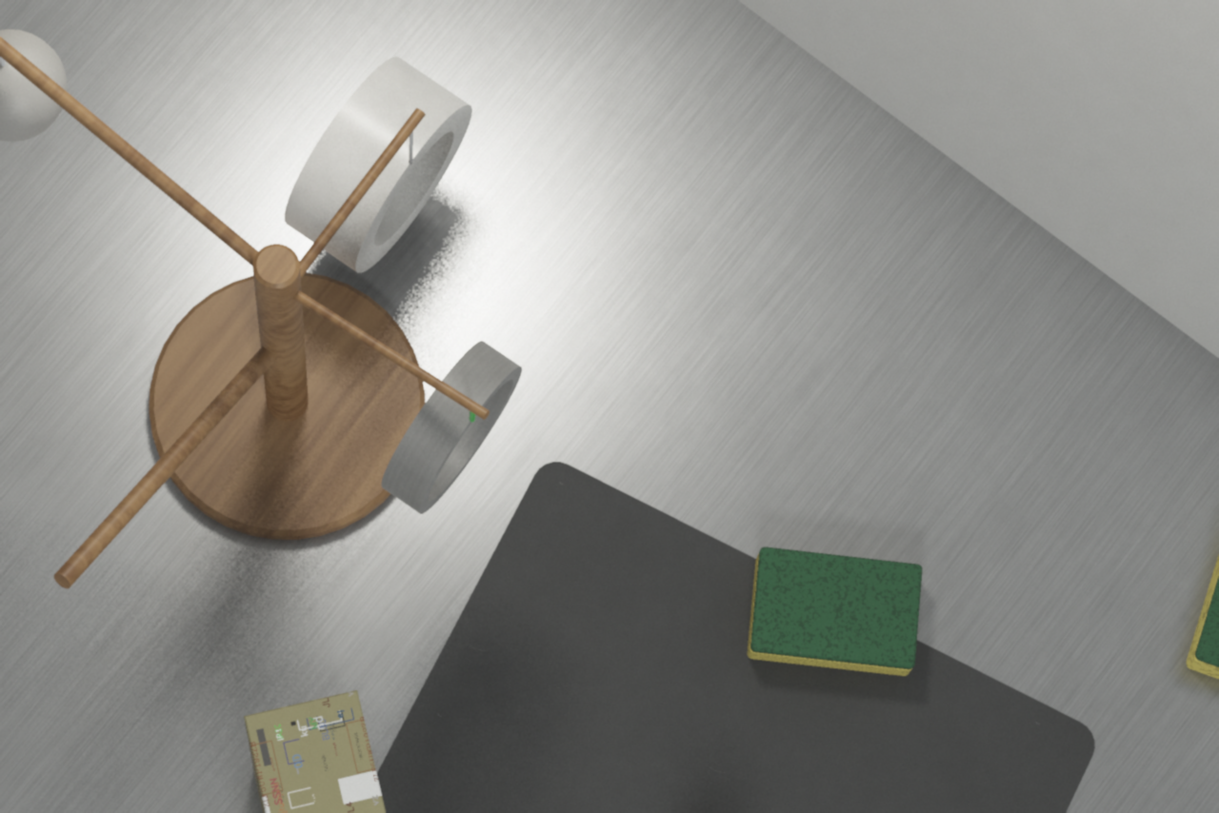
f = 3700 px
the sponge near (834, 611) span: 0.3 feet
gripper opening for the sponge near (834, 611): 0.2 feet
